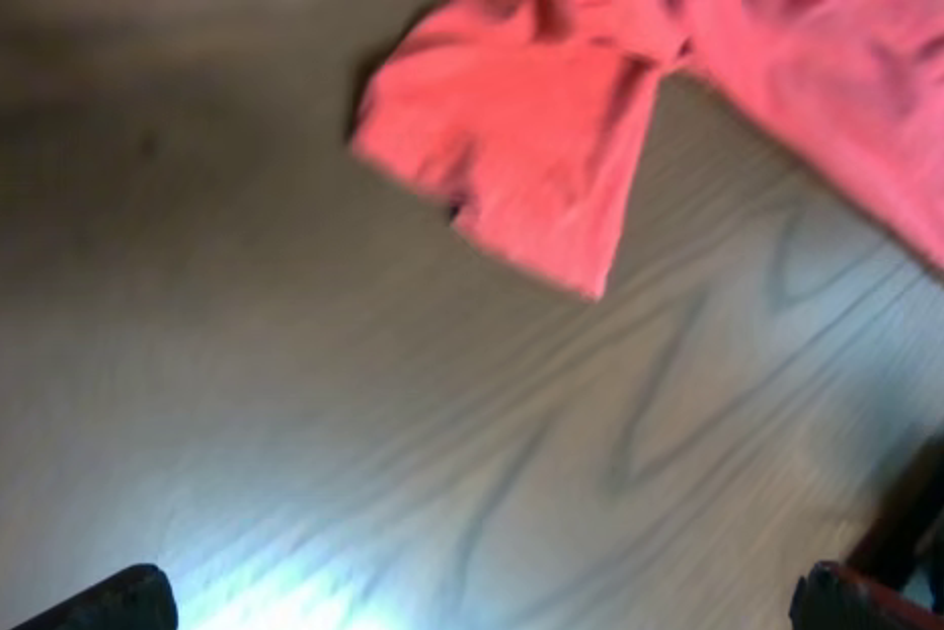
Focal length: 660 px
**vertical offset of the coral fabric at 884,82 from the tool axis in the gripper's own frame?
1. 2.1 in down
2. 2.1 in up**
2

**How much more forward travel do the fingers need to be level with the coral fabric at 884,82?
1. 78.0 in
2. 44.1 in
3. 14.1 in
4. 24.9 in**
3

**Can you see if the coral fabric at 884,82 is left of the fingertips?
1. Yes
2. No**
2

